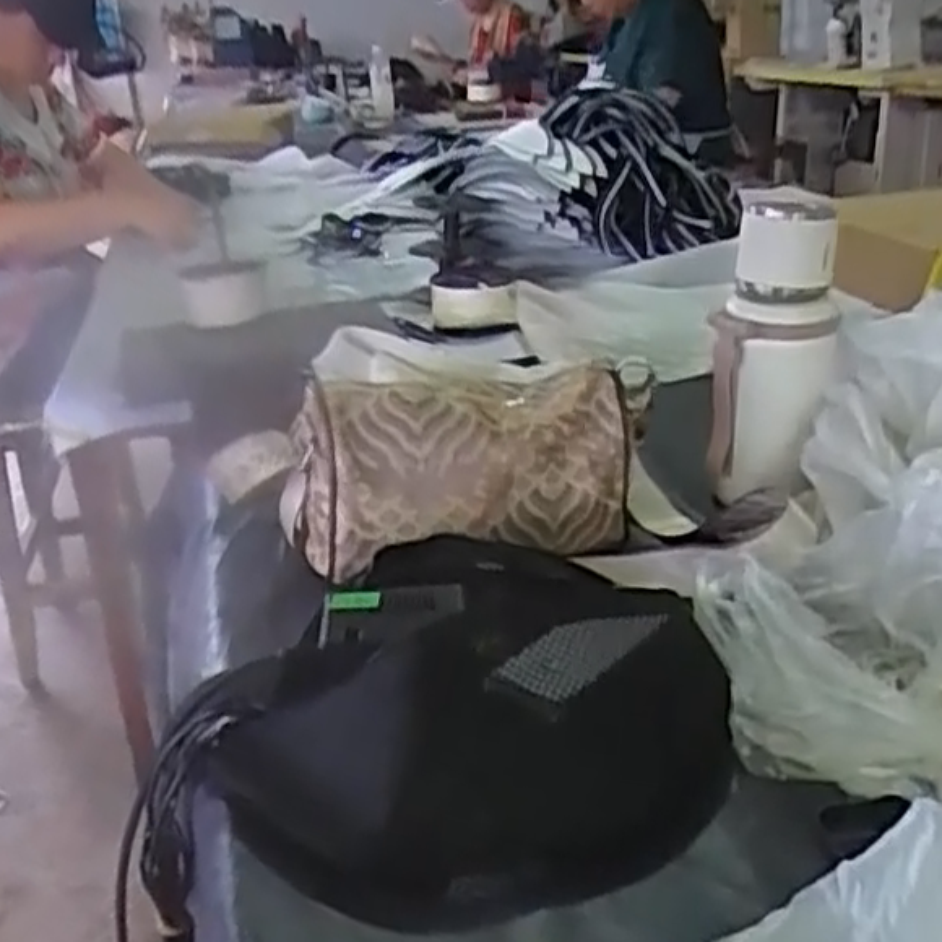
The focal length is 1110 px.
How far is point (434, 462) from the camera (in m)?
0.717
